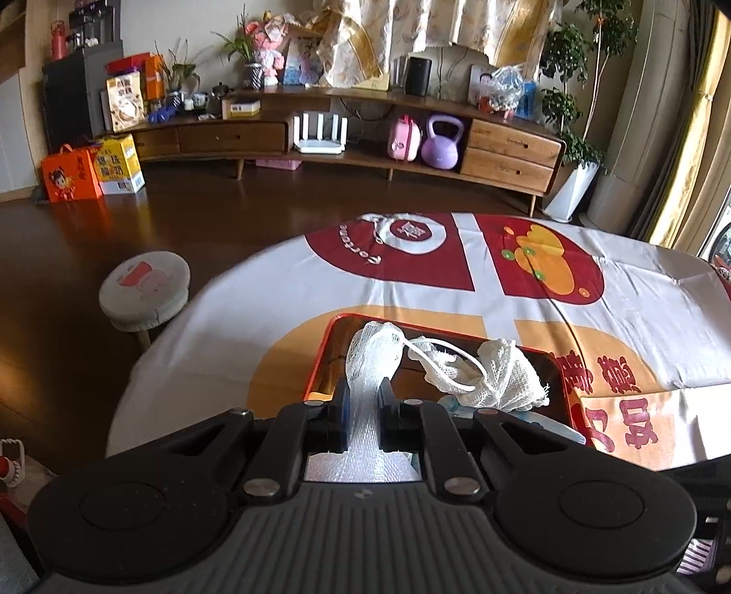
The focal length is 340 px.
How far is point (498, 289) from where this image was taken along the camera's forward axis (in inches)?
15.29

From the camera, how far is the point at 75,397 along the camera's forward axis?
71.7cm

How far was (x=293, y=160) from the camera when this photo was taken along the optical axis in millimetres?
1700

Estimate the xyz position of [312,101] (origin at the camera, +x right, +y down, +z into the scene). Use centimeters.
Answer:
(-24.0, -98.3, 143.8)

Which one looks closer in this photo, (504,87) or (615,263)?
(615,263)

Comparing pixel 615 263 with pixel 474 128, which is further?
pixel 474 128

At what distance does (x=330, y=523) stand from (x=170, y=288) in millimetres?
856

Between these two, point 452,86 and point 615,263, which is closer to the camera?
point 615,263

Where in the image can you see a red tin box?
(567, 389)

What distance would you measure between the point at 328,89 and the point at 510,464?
1743 mm

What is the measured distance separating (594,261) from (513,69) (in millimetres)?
1366

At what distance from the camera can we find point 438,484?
2.34 inches

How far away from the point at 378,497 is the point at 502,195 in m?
1.921

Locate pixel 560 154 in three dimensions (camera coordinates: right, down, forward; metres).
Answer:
(0.991, -0.751, 1.384)

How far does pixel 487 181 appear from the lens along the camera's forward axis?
153.9 centimetres

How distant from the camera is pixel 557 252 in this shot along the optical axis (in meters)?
0.472

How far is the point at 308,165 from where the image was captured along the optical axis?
1.790 meters

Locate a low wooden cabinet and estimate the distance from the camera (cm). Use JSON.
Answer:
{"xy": [366, 137], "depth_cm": 169.4}

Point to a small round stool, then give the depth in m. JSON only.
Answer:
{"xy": [144, 293], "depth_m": 0.740}

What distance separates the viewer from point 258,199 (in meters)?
1.494

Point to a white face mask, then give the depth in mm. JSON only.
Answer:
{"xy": [373, 361], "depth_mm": 155}
